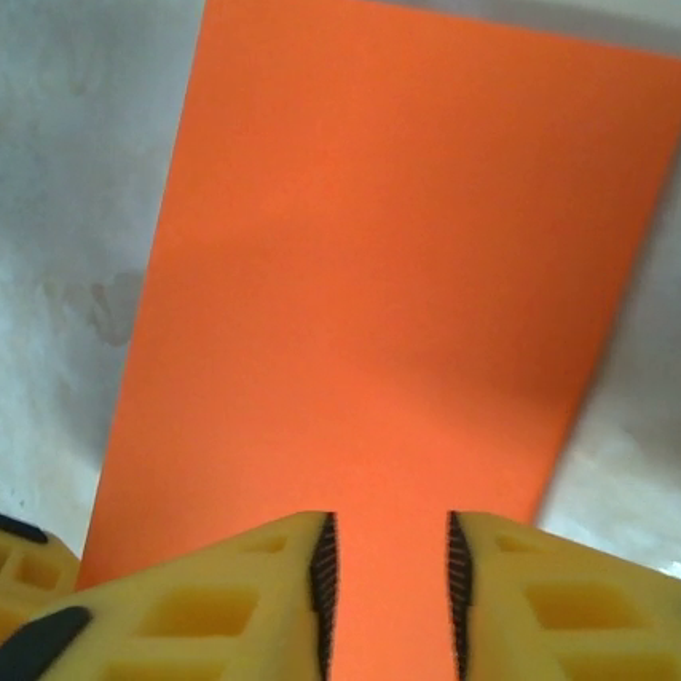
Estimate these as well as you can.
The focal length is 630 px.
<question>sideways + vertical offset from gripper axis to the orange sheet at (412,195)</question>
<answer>0.4 centimeters to the right / 3.8 centimeters up</answer>
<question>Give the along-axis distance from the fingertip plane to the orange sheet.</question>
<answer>5.0 centimeters</answer>
